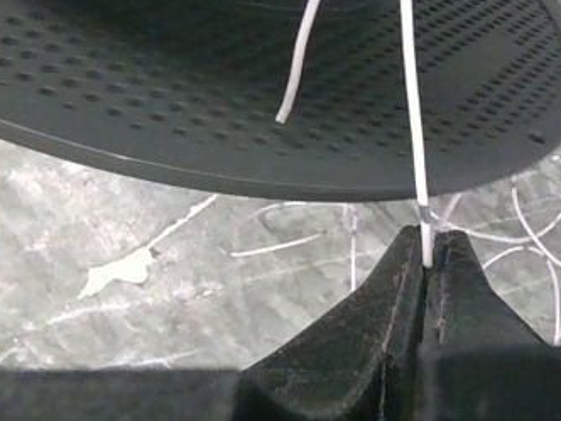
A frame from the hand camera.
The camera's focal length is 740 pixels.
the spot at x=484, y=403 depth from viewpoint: 3cm
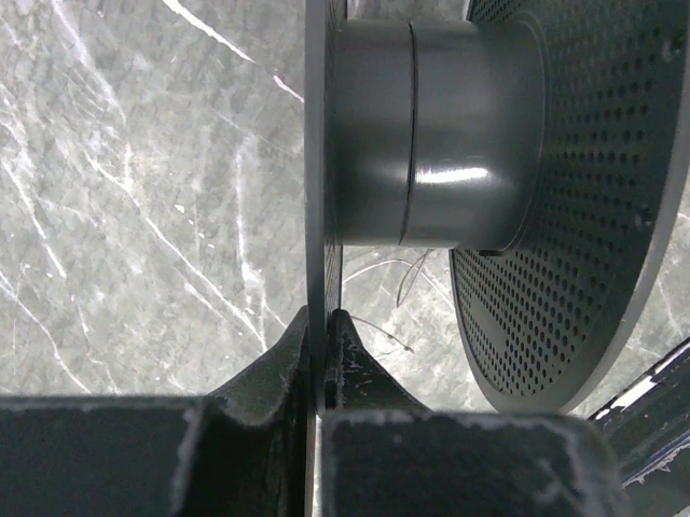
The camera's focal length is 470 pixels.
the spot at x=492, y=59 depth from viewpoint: 14cm
